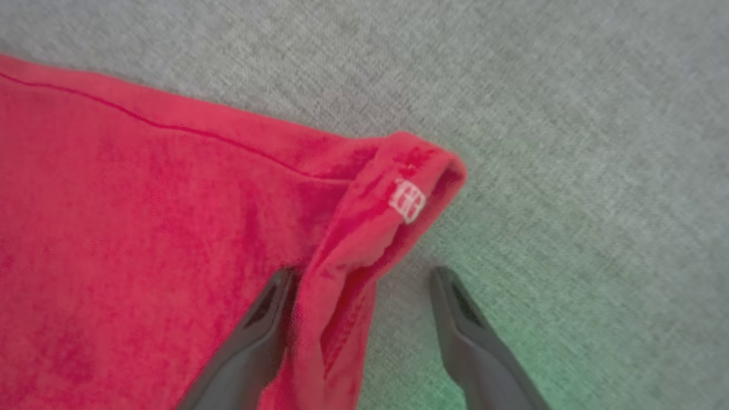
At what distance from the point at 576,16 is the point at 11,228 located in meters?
0.181

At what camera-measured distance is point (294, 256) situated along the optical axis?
0.099m

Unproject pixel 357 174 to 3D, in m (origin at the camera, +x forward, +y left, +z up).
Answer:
(0.097, 0.002, 0.008)

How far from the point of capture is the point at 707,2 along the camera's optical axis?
11.0 cm

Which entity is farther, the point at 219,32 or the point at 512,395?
the point at 219,32

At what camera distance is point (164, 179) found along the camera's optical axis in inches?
3.93

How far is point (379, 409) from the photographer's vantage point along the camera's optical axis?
101 millimetres

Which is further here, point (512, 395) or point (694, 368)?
point (694, 368)

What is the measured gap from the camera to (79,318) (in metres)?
0.098

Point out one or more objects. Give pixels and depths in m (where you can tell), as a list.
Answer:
- small white tag (408, 201)
- red cloth (79, 246): 0.099 m

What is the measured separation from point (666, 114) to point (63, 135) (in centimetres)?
18.0

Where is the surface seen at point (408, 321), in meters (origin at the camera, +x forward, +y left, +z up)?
(0.101, -0.013, -0.034)

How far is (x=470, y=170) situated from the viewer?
0.102 metres

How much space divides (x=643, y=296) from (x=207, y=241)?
0.425 ft

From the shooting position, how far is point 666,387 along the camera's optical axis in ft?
0.337

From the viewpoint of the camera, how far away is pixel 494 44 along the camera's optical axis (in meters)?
0.104

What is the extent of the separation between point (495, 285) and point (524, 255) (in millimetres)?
12
